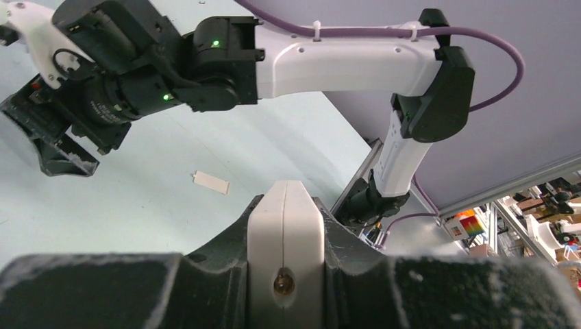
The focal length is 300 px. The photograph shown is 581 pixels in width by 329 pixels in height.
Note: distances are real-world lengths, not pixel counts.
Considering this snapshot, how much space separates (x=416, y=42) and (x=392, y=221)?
1.816 ft

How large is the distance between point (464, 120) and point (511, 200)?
3.982ft

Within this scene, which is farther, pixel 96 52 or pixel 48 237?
pixel 48 237

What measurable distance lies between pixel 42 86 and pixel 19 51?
234mm

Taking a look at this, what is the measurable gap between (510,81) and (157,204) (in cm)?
78.1

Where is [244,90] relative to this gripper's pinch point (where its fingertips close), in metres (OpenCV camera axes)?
(-0.045, -0.091, 0.135)

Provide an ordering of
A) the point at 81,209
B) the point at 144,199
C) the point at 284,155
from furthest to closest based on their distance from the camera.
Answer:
the point at 284,155 > the point at 144,199 > the point at 81,209

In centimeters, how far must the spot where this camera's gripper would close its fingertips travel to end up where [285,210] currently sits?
6.9

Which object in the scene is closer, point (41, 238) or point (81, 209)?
point (41, 238)

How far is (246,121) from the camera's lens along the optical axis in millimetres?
622

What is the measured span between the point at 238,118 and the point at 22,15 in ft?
1.233

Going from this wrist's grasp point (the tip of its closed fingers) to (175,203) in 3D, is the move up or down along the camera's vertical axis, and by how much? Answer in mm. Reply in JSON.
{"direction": "down", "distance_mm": 41}

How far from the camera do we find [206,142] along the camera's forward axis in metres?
0.540

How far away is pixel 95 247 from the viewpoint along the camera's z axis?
366 mm

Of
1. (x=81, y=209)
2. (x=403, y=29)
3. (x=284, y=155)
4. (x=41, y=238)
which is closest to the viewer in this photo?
(x=403, y=29)

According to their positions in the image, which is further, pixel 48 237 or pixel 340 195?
pixel 340 195

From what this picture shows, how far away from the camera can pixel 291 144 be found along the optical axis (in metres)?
0.670

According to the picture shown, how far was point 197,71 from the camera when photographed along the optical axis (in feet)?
0.877

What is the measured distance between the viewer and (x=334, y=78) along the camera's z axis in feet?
0.964

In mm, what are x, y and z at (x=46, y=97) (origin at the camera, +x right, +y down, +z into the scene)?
(-234, -64, 276)

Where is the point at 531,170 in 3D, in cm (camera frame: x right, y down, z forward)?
(60.6, 1.4, 74.0)

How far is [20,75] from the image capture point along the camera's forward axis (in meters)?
0.412

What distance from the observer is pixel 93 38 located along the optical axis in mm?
233

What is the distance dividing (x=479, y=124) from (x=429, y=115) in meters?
0.536

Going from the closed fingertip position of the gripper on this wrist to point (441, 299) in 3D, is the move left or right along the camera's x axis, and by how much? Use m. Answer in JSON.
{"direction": "right", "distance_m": 0.017}

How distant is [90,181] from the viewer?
1.306ft

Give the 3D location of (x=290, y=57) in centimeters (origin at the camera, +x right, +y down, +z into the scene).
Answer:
(-0.2, -9.8, 27.0)
